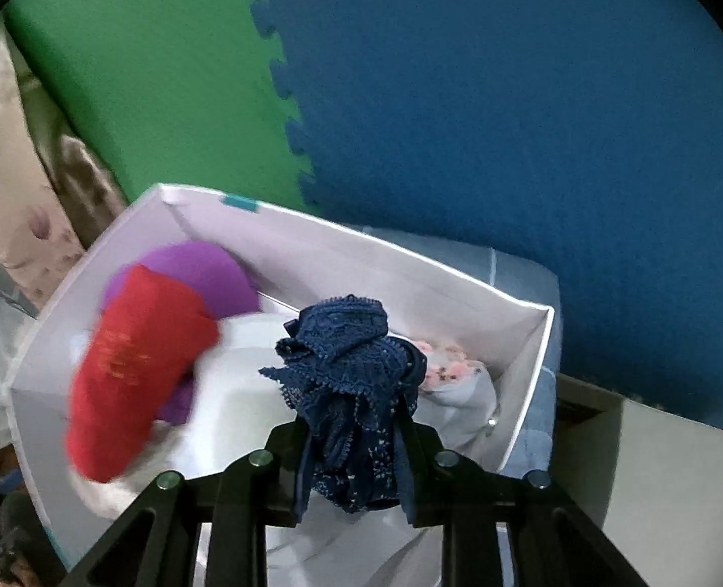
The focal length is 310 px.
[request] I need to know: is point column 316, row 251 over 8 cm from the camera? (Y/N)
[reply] Y
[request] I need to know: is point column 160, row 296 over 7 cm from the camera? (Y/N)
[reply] Y
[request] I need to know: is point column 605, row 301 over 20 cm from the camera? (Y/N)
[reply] Y
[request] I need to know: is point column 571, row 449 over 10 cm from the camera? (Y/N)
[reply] Y
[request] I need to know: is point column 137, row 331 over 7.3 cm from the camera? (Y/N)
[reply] Y
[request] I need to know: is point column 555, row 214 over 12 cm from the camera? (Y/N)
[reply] Y
